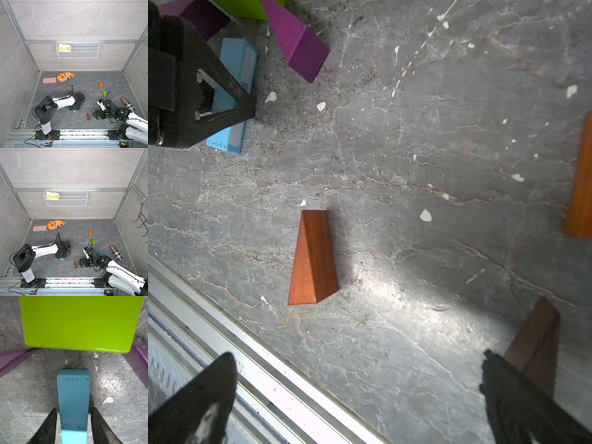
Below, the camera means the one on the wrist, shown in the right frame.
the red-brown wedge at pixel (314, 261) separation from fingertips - 8.6 cm
